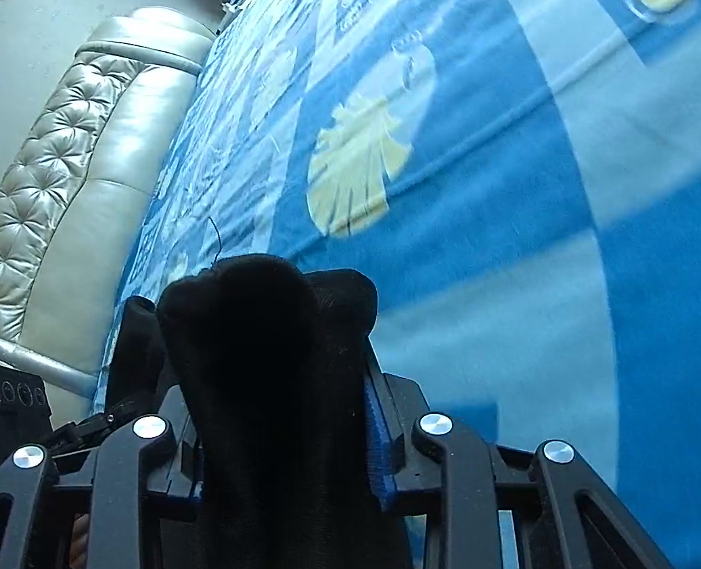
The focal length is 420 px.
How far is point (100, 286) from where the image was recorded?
41.48 inches

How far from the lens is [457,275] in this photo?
0.528ft

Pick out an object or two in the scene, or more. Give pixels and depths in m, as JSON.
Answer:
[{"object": "cream tufted headboard", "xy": [73, 168], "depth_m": 1.123}, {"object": "bed sheet", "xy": [560, 128], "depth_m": 0.134}, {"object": "black pants", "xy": [269, 331], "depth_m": 0.093}]

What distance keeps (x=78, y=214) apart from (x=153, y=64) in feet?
2.412

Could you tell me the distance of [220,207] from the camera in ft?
1.623

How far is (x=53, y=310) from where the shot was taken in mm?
957

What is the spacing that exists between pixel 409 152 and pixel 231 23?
5.657ft

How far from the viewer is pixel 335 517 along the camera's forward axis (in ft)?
0.283

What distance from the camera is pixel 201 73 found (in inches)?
57.11

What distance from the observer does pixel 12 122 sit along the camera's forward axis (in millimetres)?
1185

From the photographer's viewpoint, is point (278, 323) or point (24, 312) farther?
point (24, 312)

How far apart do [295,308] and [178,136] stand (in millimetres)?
1421

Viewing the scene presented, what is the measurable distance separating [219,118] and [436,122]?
70.3cm

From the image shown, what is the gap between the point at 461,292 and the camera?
15.6 cm

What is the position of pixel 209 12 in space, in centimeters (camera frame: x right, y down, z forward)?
(-78.3, -157.7, 192.5)

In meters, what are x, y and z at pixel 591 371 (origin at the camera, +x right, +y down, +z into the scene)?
(0.071, 0.026, 0.105)

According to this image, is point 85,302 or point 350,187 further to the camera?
point 85,302
